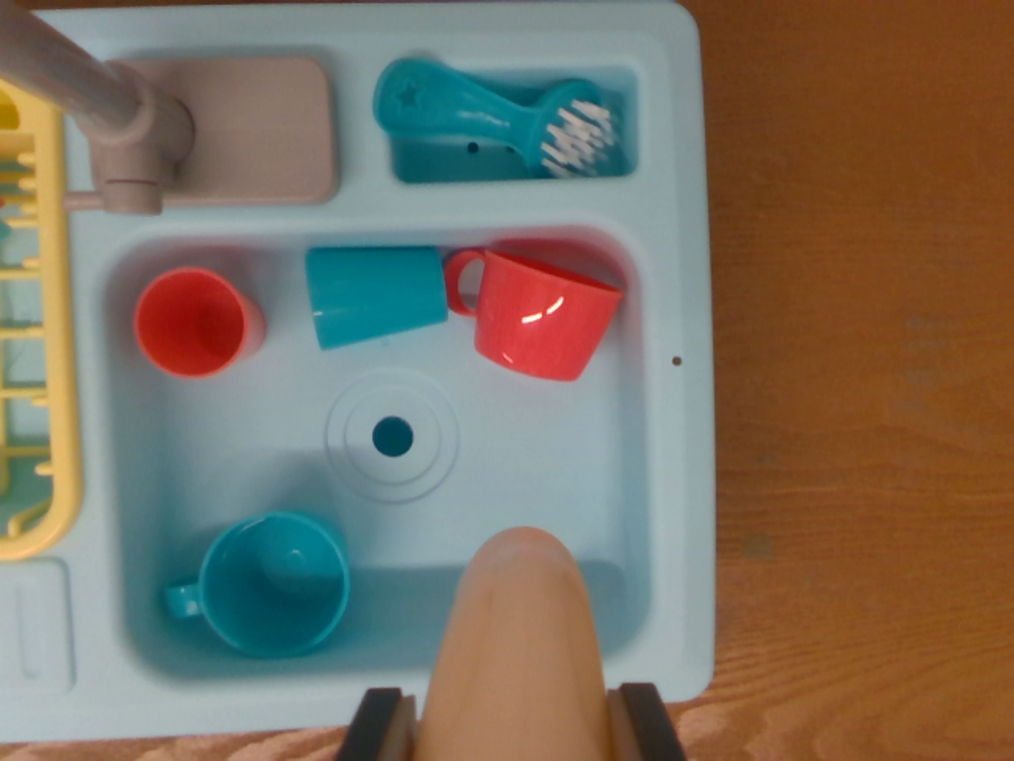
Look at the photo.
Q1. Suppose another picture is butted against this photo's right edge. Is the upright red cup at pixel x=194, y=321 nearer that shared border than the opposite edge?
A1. no

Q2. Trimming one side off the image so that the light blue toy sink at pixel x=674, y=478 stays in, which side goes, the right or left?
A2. left

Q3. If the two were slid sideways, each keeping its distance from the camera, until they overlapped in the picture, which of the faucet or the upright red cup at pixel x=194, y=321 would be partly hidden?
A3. the upright red cup

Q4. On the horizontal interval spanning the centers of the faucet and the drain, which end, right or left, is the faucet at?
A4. left

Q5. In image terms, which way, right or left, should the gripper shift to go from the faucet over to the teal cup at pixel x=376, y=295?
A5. right

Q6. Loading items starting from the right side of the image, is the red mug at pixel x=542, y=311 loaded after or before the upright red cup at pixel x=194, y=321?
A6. before

